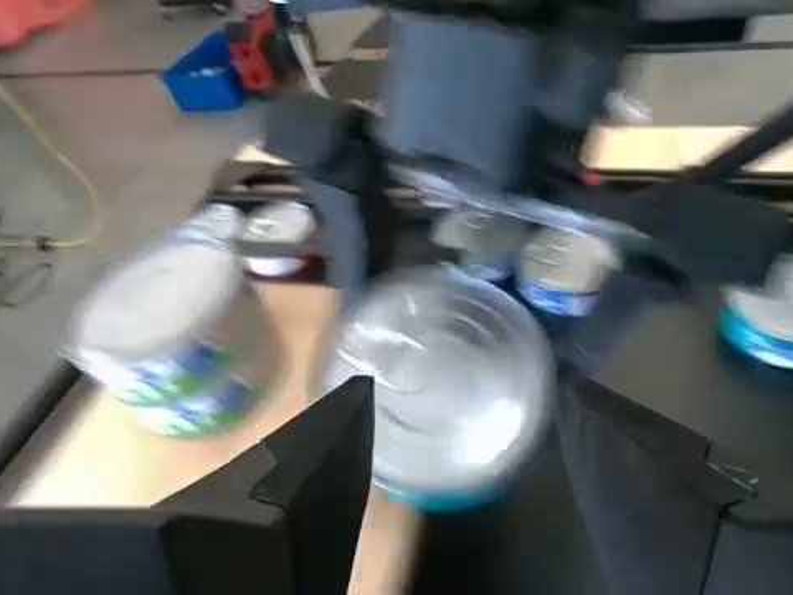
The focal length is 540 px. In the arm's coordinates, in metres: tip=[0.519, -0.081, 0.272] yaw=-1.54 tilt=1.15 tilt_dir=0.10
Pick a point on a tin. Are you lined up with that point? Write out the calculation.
Tin: pixel (790, 321)
Where the gripper would land if it went straight down: below the image
Offset right in the image ≈ 0.218 m
Offset up in the image ≈ 0.192 m
Image right, in the arm's axes = (cos(yaw), sin(yaw)) = (cos(-1.54), sin(-1.54)) = (0.031, -1.000)
Image up, in the arm's axes = (-sin(yaw), cos(yaw)) = (1.000, 0.031)
Move = offset right × image right + offset up × image up = 0.218 × (0.031, -1.000) + 0.192 × (1.000, 0.031) = (0.199, -0.212) m
Goal = tip + move = (0.519, -0.081) + (0.199, -0.212) = (0.718, -0.293) m
Length of the move = √(0.199² + (-0.212)²) = 0.291 m
Lined up (within 0.02 m)? 0.291 ≥ 0.02, so no
